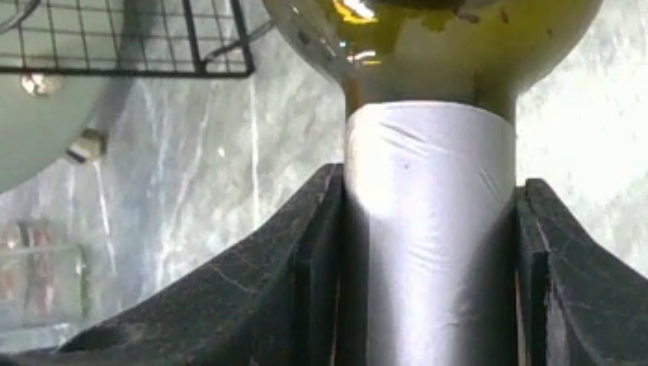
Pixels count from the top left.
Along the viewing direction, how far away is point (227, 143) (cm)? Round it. I'd say 42 centimetres.
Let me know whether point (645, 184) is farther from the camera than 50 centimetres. no
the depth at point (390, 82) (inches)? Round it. I'd say 5 inches.
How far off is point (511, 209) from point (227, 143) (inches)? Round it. They're about 12 inches apart.
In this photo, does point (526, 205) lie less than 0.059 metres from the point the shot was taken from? no
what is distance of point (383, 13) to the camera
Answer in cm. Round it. 13 centimetres or so.
